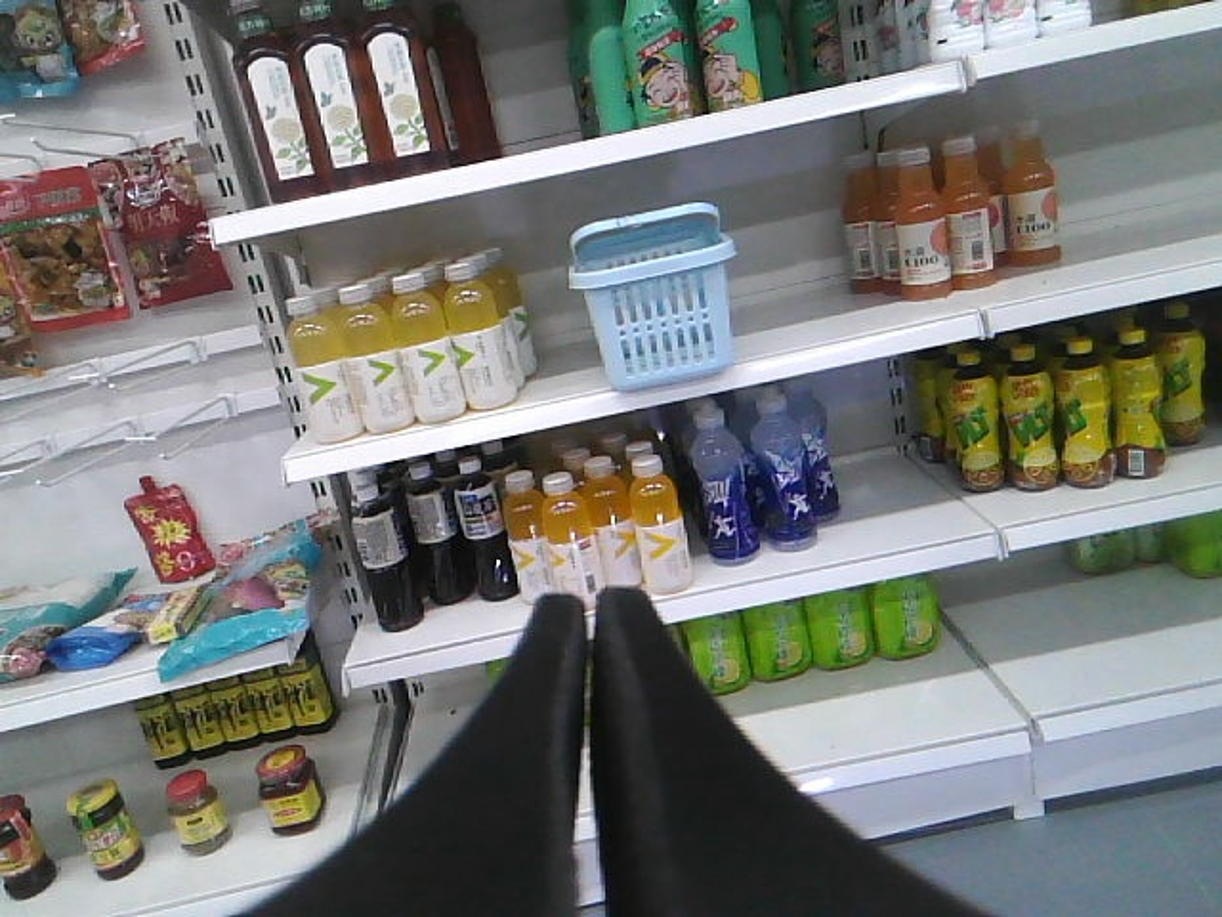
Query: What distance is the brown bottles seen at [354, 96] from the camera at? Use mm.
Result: It's roughly 1087 mm from the lens.
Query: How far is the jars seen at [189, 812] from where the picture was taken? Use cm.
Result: 130.6 cm, roughly.
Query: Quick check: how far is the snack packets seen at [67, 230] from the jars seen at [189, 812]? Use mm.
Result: I'd say 830 mm.
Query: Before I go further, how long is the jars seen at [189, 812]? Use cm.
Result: 11.5 cm end to end.
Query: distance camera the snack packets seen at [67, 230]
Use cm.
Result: Depth: 133.8 cm.
